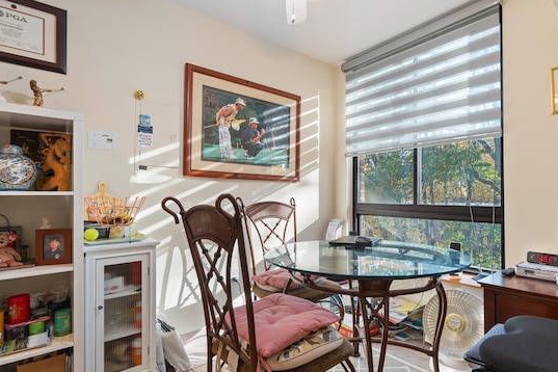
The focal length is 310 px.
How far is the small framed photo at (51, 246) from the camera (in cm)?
152.0
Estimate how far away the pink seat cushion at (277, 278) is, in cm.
195.4
